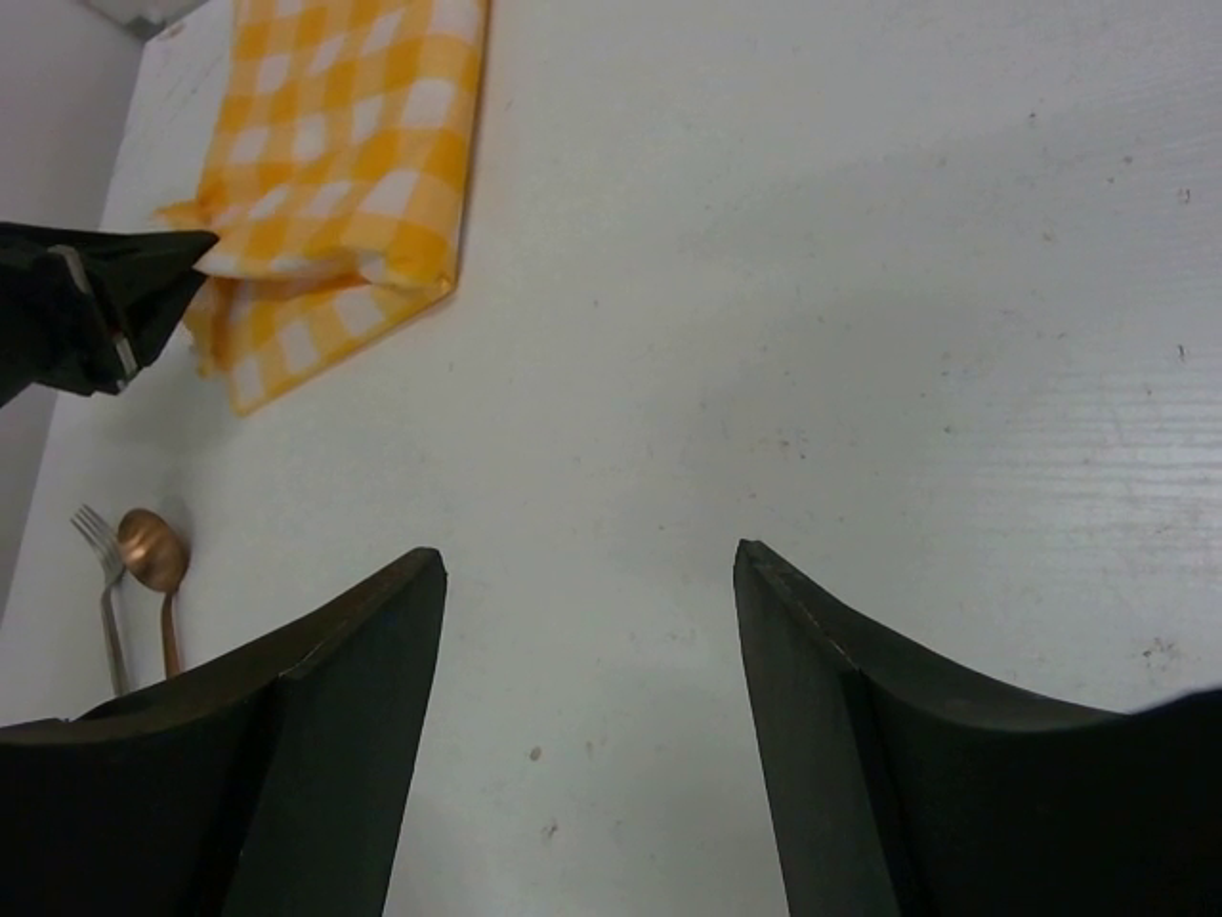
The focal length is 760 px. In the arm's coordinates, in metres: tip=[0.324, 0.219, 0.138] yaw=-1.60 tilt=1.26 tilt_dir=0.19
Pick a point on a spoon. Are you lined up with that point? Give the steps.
Spoon: at (149, 554)
Spot straight below the gripper: (792, 615)
Error right in the image ≈ -0.372 m
Error up in the image ≈ 0.059 m
Image right, in the arm's axes = (cos(yaw), sin(yaw)) = (cos(-1.60), sin(-1.60)) = (-0.029, -1.000)
Image up, in the arm's axes = (-sin(yaw), cos(yaw)) = (1.000, -0.029)
Move = error right × image right + error up × image up = -0.372 × (-0.029, -1.000) + 0.059 × (1.000, -0.029) = (0.070, 0.370) m
Goal = tip + move = (0.324, 0.219) + (0.070, 0.370) = (0.394, 0.589) m
Distance to move = √(0.070² + 0.370²) = 0.377 m
Lined up (within 0.02 m)? 0.377 ≥ 0.02, so no
